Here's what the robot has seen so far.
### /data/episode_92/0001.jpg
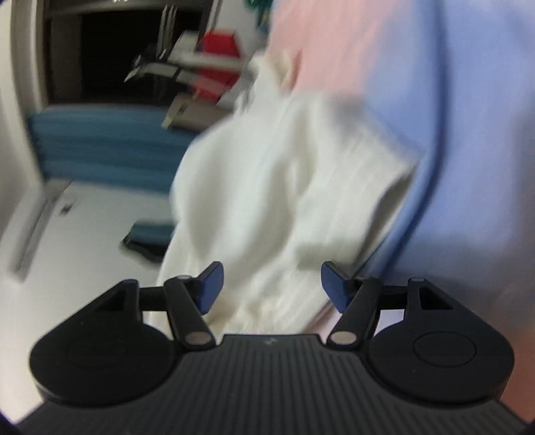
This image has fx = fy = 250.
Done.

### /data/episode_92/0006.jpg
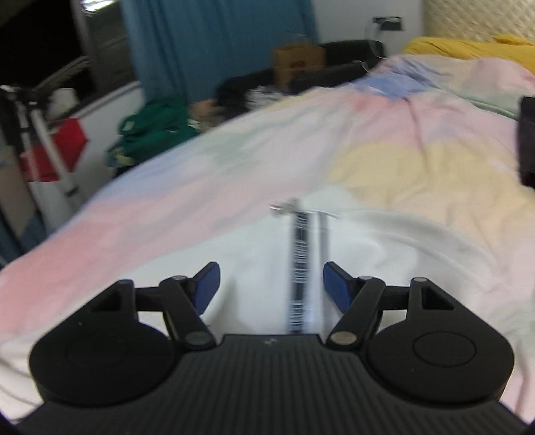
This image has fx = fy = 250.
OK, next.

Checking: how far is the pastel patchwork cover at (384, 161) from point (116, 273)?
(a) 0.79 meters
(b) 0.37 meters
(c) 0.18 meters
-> (b) 0.37 meters
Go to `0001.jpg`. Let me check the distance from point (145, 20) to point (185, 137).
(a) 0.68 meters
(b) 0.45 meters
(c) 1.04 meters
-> (c) 1.04 meters
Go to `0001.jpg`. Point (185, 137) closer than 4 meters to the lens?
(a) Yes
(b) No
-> (a) Yes
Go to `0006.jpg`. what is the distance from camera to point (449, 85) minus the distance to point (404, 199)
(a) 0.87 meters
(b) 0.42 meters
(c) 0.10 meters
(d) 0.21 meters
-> (d) 0.21 meters
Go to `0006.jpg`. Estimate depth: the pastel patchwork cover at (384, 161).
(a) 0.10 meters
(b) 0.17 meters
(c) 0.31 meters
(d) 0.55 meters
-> (c) 0.31 meters
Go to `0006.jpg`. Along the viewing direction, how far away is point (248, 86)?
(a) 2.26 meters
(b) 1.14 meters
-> (b) 1.14 meters
